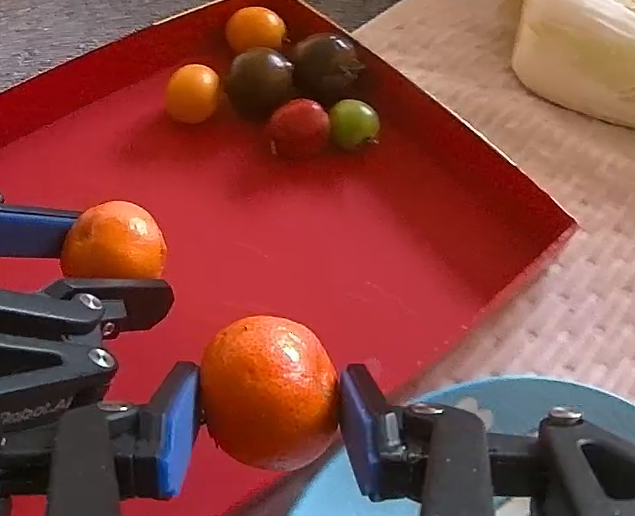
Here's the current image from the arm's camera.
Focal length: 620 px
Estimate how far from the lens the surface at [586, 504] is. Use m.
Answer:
0.066 m
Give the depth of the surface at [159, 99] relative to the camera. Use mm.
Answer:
344 mm
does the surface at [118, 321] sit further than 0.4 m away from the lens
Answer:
no
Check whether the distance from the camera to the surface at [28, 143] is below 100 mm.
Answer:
no
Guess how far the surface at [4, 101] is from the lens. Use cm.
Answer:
29.7 cm
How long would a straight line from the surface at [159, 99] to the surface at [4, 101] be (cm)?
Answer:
8.9 cm
